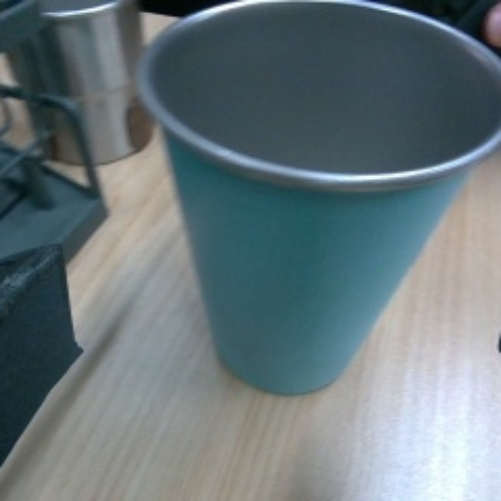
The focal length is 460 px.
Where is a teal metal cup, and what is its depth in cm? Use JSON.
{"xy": [330, 107], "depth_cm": 14.9}
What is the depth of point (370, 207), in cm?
8.4
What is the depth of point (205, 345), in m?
0.184
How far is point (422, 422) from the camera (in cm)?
16.4
